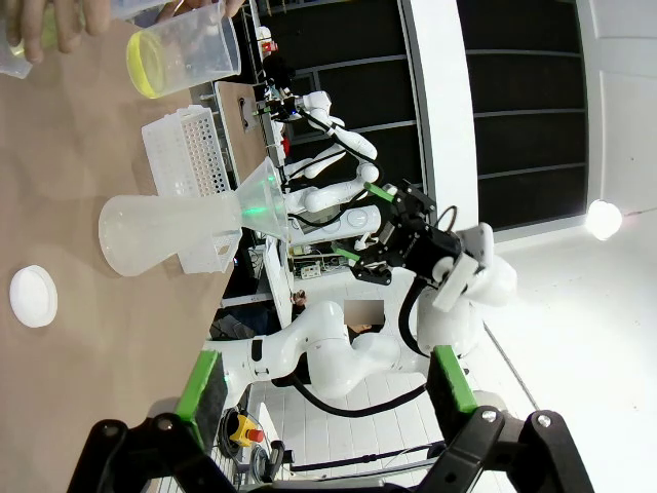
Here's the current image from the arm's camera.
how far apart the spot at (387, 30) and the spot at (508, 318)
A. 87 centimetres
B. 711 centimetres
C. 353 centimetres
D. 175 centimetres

C.

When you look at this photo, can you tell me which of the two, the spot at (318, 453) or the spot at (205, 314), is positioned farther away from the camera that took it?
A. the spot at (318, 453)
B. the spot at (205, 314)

A.

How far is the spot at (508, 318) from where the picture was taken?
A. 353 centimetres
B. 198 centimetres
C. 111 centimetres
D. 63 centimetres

A.

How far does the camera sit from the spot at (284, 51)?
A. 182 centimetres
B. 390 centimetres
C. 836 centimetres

B.

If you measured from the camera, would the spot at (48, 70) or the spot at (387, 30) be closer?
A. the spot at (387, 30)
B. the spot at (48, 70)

B.

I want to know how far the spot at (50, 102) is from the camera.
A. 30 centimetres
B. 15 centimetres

A.

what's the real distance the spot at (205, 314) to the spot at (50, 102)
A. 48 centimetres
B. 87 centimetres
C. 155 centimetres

A.

